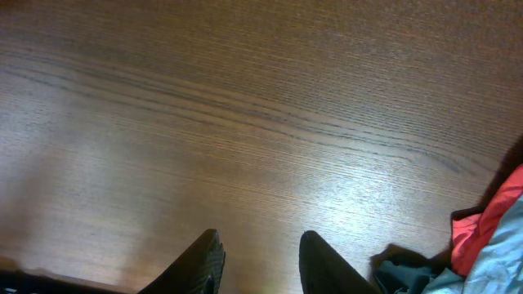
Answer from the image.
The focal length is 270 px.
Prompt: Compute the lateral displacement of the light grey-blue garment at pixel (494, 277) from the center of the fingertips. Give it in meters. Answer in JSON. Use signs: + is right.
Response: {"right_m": 0.235}

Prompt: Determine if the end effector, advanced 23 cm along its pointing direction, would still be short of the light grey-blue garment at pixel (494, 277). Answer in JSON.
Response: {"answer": false}

